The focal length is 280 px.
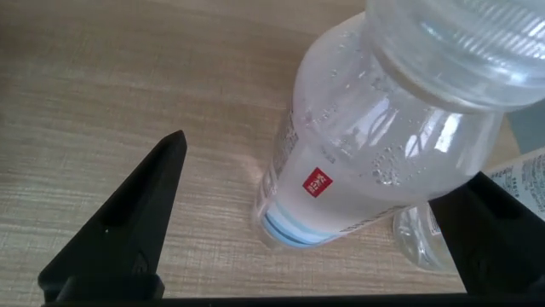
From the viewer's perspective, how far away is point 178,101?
249 millimetres

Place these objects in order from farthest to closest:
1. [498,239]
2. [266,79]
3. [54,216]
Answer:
[266,79]
[54,216]
[498,239]

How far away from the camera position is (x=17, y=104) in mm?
220

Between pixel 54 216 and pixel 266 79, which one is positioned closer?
pixel 54 216

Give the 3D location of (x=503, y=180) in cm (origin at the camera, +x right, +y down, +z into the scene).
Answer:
(12.5, 1.6, 14.8)

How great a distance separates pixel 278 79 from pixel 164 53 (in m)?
0.11

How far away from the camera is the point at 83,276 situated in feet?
0.20

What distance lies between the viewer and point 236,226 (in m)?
0.21

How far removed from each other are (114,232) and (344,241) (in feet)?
0.61

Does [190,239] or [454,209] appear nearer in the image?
[454,209]

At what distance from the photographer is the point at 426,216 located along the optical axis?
0.20 meters

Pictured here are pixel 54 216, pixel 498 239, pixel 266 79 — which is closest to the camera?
pixel 498 239

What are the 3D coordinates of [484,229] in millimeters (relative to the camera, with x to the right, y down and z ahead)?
(61, 23, 79)

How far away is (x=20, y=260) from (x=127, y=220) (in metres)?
0.16

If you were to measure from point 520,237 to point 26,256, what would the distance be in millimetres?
253

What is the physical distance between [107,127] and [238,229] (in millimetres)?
137

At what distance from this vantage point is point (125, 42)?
26.0 centimetres

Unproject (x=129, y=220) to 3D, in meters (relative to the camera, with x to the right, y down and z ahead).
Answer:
(-0.041, 0.020, 0.080)

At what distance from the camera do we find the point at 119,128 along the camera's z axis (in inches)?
9.05

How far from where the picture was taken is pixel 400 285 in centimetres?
21.7

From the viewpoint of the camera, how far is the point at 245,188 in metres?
0.23

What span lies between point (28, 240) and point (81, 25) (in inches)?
7.60
